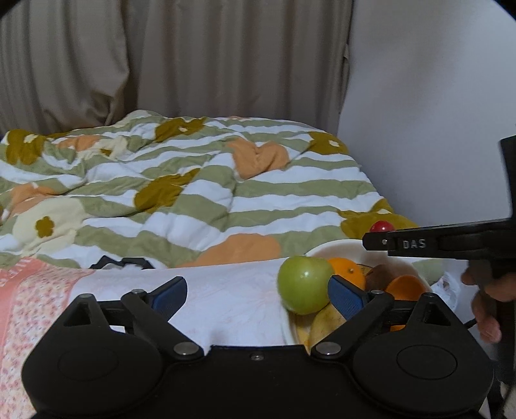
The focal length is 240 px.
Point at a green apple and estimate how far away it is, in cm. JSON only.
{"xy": [303, 277], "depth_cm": 19.7}
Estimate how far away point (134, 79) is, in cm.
92.5
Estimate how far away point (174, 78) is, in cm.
102.6
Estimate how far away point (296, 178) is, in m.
0.765
